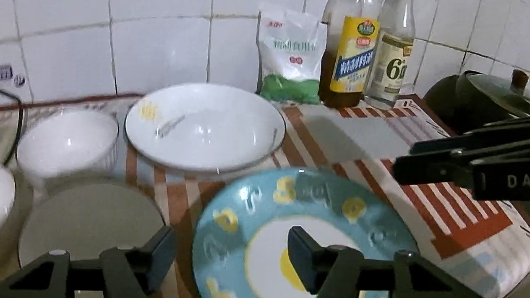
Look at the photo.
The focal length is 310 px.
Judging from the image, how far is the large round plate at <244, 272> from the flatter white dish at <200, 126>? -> Roughly 0.236 m
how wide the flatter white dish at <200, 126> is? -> Roughly 0.197 m
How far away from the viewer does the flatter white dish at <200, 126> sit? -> Roughly 0.427 m
